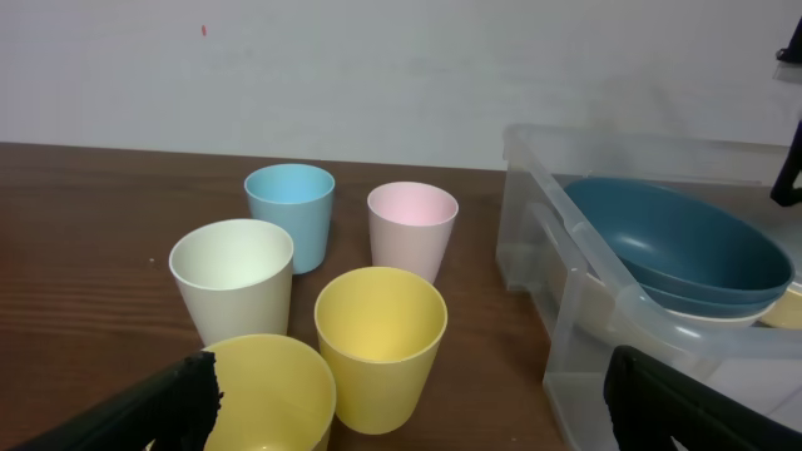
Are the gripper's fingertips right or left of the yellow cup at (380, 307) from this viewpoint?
right
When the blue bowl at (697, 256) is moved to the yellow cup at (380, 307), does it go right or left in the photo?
left
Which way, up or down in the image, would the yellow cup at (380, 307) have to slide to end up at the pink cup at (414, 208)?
up
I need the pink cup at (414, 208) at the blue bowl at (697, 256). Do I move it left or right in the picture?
right
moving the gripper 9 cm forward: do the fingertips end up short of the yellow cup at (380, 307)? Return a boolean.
true
